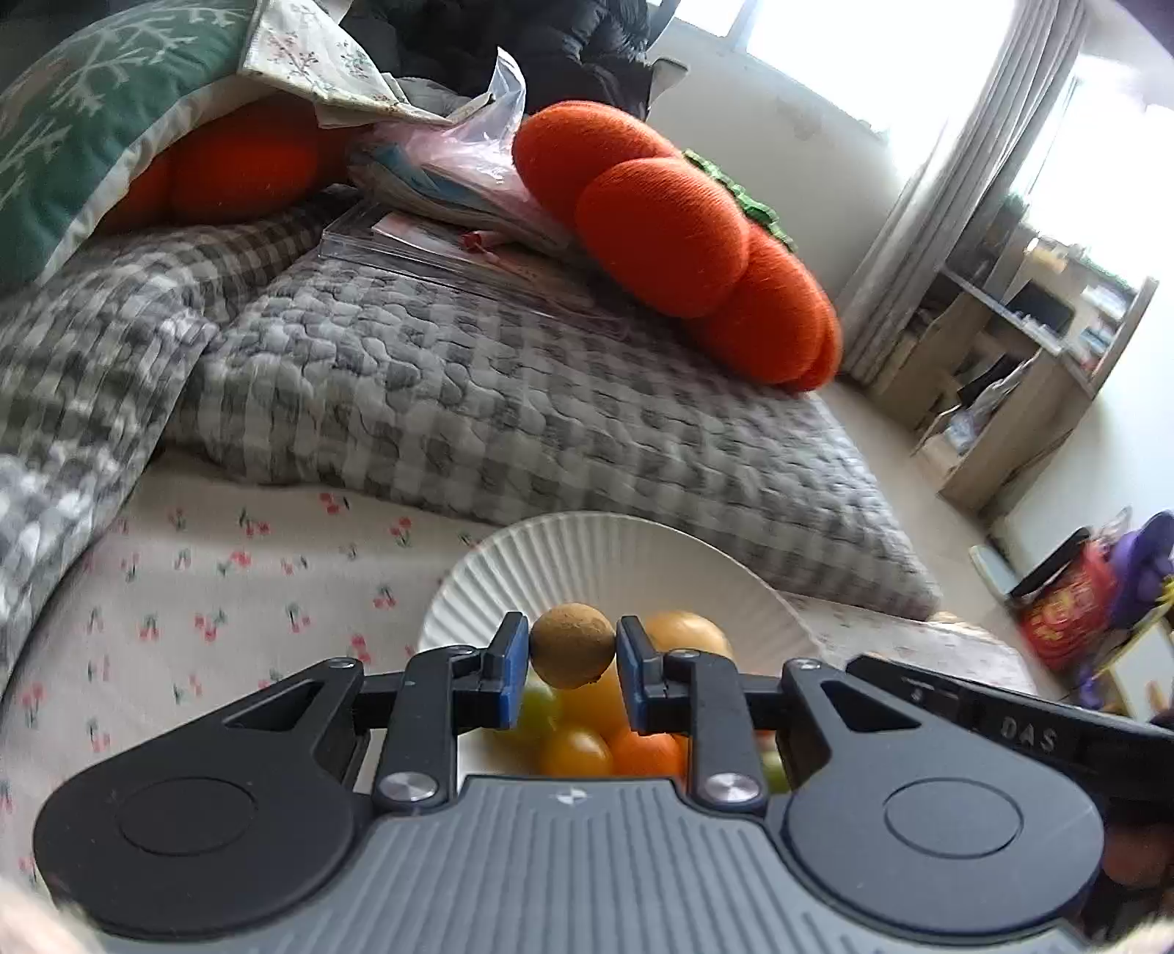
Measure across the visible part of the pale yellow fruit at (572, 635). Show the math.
Actual size ≈ 2.3 cm
Opposite edges: (572, 603), (572, 688)
Size in the image = 688 − 603 = 85 px
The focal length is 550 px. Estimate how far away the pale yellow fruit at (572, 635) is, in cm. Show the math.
Depth = focal length × actual size / size in the image = 550 × 2.3 / 85 = 14.9 cm
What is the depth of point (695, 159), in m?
0.412
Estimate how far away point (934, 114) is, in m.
1.517
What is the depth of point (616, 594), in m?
0.275
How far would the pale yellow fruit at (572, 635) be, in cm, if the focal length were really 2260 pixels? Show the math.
Depth = focal length × actual size / size in the image = 2260 × 2.3 / 85 = 61.2 cm
